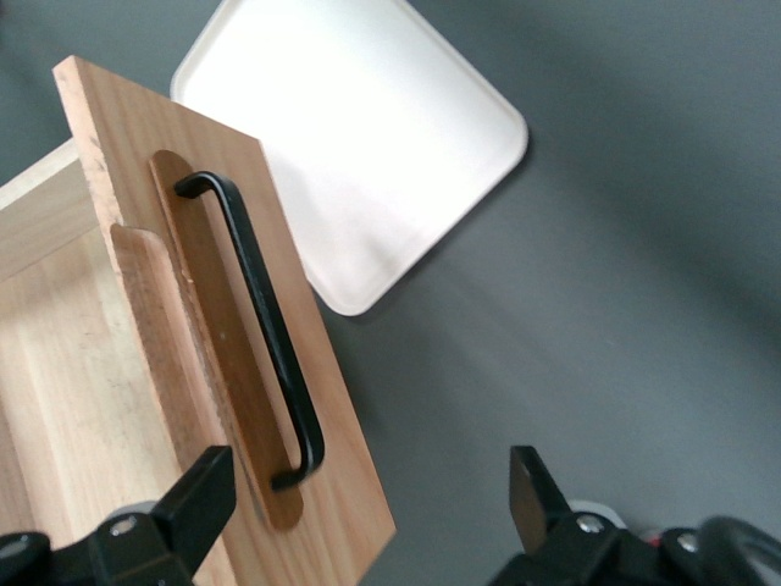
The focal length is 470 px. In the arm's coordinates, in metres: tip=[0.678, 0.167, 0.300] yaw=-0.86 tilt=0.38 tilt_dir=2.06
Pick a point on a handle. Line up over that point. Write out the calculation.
Handle: pixel (201, 182)
Spot straight below the gripper: (508, 333)
Error right in the image ≈ -0.111 m
Error up in the image ≈ 0.107 m
Image right, in the arm's axes = (cos(yaw), sin(yaw)) = (cos(-0.86), sin(-0.86)) = (0.652, -0.758)
Image up, in the arm's axes = (-sin(yaw), cos(yaw)) = (0.758, 0.652)
Move = error right × image right + error up × image up = -0.111 × (0.652, -0.758) + 0.107 × (0.758, 0.652) = (0.009, 0.154) m
Goal = tip + move = (0.678, 0.167) + (0.009, 0.154) = (0.687, 0.321) m
Distance to move = √(0.009² + 0.154²) = 0.154 m
Lined up before moving (within 0.02 m)? 0.154 ≥ 0.02, so no
